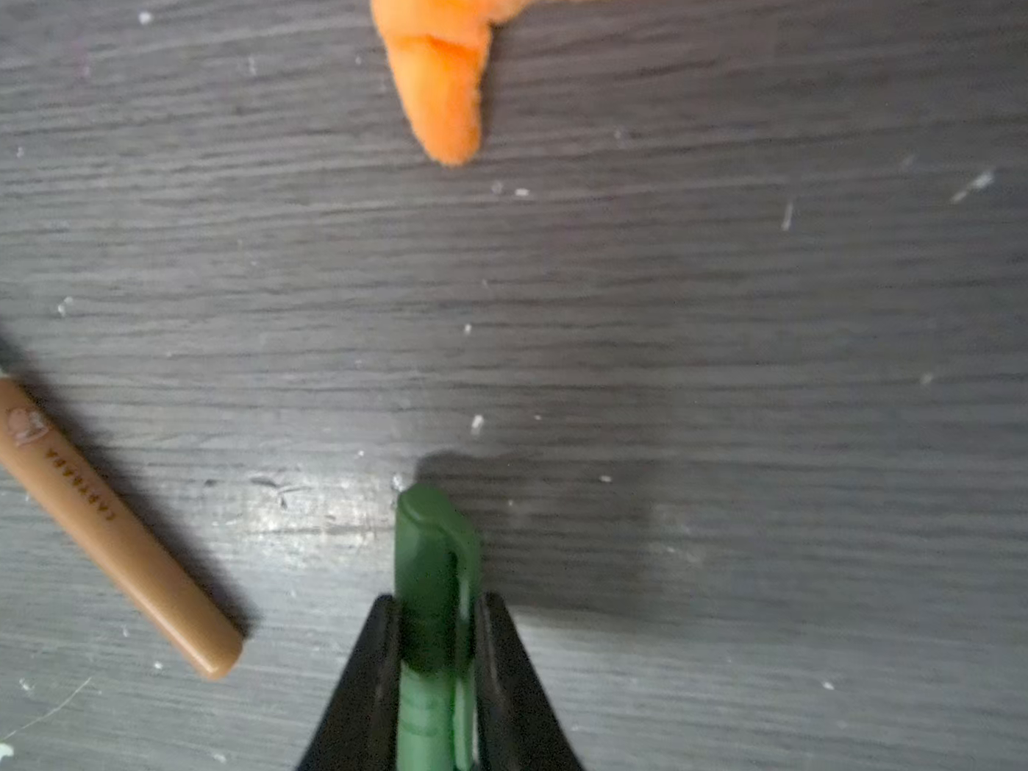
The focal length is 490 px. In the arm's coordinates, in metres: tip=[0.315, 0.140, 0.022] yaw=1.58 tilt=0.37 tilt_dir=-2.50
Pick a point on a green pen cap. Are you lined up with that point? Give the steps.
Green pen cap: at (434, 546)
Spot straight below the gripper: (434, 618)
Error right in the image: about 0.000 m
Error up in the image: about 0.016 m
Image right, in the arm's axes = (cos(yaw), sin(yaw)) = (cos(1.58), sin(1.58)) = (-0.009, 1.000)
Image up, in the arm's axes = (-sin(yaw), cos(yaw)) = (-1.000, -0.009)
Move = error right * image right + error up * image up = 0.000 * (-0.009, 1.000) + 0.016 * (-1.000, -0.009) = (-0.016, 0.000) m
Goal = tip + move = (0.315, 0.140) + (-0.016, 0.000) = (0.299, 0.140) m
Distance to move = sqrt((-0.016)^2 + 0.000^2) = 0.016 m
Lined up (within 0.02 m)? 0.016 < 0.02, so yes
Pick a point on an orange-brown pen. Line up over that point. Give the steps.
Orange-brown pen: at (72, 485)
Spot straight below the gripper: (434, 618)
Error right in the image: about -0.082 m
Error up in the image: about 0.018 m
Image right, in the arm's axes = (cos(yaw), sin(yaw)) = (cos(1.58), sin(1.58)) = (-0.009, 1.000)
Image up, in the arm's axes = (-sin(yaw), cos(yaw)) = (-1.000, -0.009)
Move = error right * image right + error up * image up = -0.082 * (-0.009, 1.000) + 0.018 * (-1.000, -0.009) = (-0.017, -0.082) m
Goal = tip + move = (0.315, 0.140) + (-0.017, -0.082) = (0.298, 0.058) m
Distance to move = sqrt((-0.017)^2 + (-0.082)^2) = 0.084 m
Already lined up (within 0.02 m)? 0.084 >= 0.02, so no
